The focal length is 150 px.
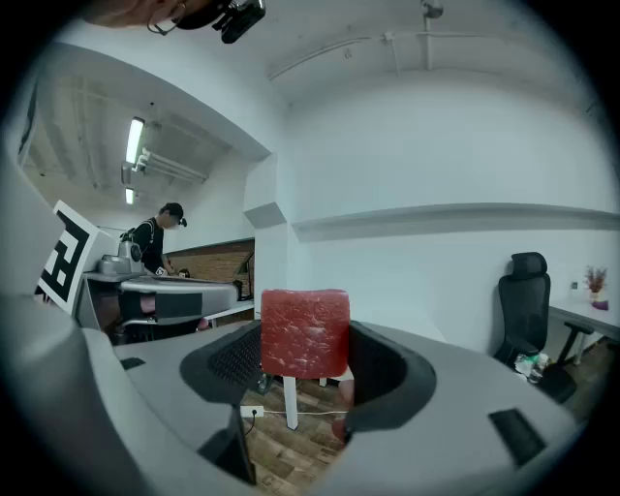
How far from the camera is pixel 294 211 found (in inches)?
48.00

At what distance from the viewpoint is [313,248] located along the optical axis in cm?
127.5

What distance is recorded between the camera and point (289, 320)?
101mm

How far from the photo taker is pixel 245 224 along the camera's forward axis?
5.170 feet

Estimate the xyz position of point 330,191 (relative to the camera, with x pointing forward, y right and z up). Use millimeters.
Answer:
(1080, 159, 431)

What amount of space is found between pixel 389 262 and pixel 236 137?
155.8 centimetres

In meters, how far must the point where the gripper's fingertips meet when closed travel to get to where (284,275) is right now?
1.103

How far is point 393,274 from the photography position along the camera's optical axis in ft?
3.129

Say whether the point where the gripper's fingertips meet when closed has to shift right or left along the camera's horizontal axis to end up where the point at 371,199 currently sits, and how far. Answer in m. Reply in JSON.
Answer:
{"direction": "right", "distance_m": 0.426}

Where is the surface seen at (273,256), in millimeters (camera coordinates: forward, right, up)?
(1247, -317, -79)

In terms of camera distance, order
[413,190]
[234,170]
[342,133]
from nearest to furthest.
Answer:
[413,190]
[342,133]
[234,170]

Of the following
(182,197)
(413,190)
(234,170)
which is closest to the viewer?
(413,190)

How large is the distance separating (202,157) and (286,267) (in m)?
2.739

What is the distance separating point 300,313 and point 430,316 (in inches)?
46.21

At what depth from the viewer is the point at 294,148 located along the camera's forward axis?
130.1 centimetres

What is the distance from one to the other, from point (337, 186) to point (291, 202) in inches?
16.68

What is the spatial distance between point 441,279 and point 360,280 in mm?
580

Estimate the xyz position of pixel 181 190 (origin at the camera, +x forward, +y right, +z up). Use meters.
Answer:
(3.011, -3.419, 1.514)

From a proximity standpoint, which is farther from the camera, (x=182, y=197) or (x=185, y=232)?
(x=182, y=197)

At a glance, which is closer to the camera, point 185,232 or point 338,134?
point 338,134

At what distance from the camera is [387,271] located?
3.200 feet

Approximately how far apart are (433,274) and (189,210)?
3.960 m

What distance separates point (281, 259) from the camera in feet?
3.948

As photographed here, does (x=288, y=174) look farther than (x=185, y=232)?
No

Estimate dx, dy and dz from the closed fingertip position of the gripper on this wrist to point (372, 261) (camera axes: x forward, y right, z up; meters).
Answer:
(0.931, 0.470, -0.051)

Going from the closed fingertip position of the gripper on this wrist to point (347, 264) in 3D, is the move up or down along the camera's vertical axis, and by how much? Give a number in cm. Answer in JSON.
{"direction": "down", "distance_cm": 8.7}

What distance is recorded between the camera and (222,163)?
2103 mm
